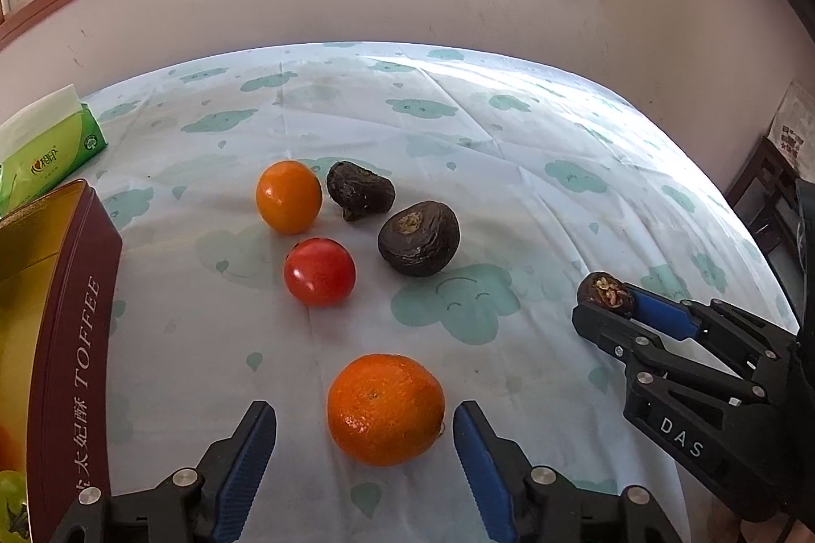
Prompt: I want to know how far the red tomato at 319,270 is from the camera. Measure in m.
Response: 0.144

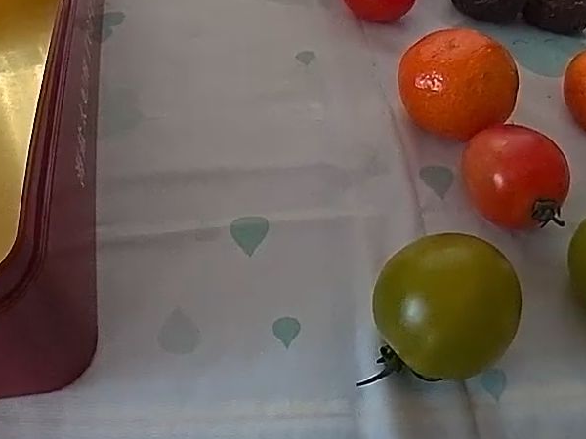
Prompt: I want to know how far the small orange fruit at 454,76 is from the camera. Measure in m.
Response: 0.175

